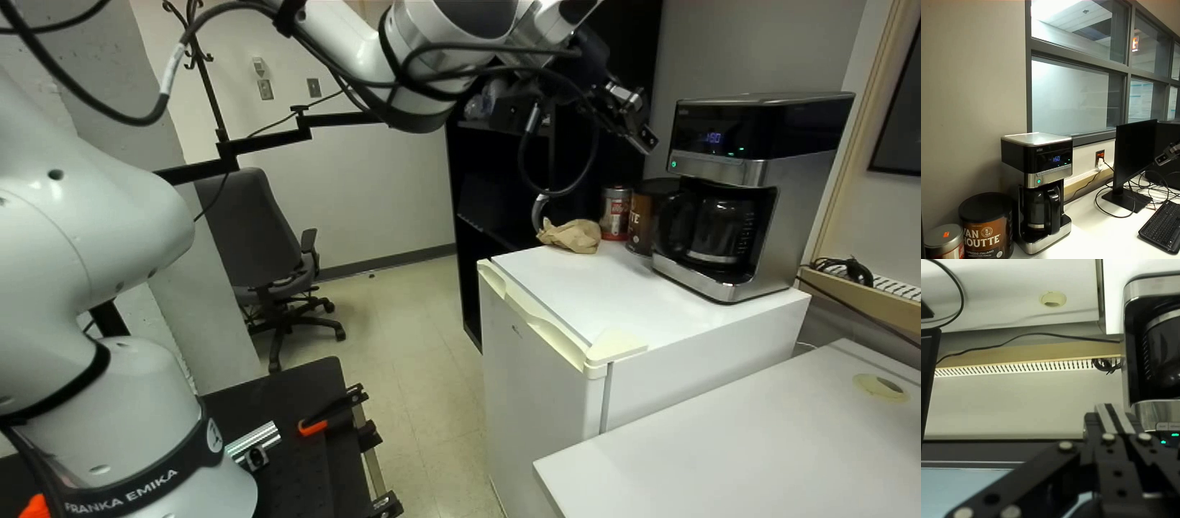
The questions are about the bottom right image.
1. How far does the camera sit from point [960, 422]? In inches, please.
About 34.1 in from the camera.
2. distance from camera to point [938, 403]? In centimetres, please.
It's roughly 90.5 cm from the lens.
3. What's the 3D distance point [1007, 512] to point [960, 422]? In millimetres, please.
I'd say 822 mm.
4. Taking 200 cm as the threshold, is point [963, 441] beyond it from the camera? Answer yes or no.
no
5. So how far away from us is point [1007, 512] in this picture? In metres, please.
Approximately 0.086 m.
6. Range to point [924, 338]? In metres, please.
Roughly 0.619 m.
